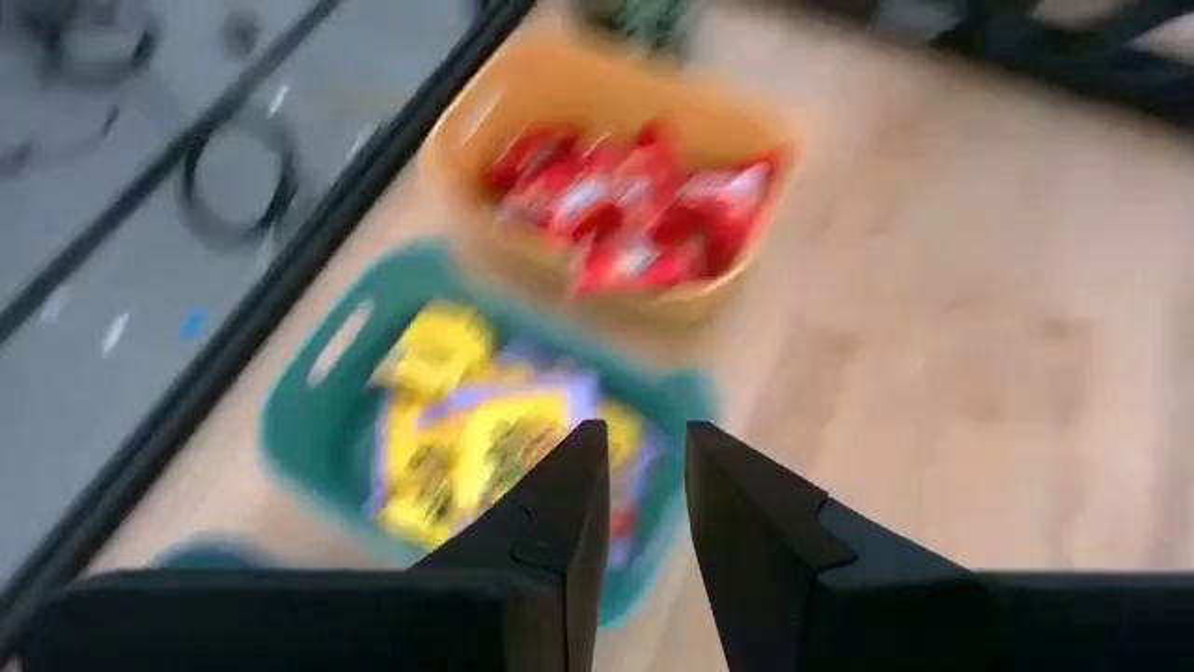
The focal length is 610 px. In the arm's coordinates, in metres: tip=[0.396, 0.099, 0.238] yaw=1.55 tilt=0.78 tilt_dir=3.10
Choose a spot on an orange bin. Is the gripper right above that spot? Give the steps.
Orange bin: pixel (556, 77)
Going straight down, the gripper lands at: (615, 566)
Error right in the picture ≈ -0.038 m
Error up in the picture ≈ 0.320 m
Picture right, in the arm's axes = (cos(yaw), sin(yaw)) = (cos(1.55), sin(1.55)) = (0.021, 1.000)
Picture up, in the arm's axes = (-sin(yaw), cos(yaw)) = (-1.000, 0.021)
Move = error right × picture right + error up × picture up = -0.038 × (0.021, 1.000) + 0.320 × (-1.000, 0.021) = (-0.321, -0.031) m
Goal = tip + move = (0.396, 0.099) + (-0.321, -0.031) = (0.075, 0.068) m
Distance to move = √((-0.321)² + (-0.031)²) = 0.322 m
Lined up (within 0.02 m)? 0.322 ≥ 0.02, so no
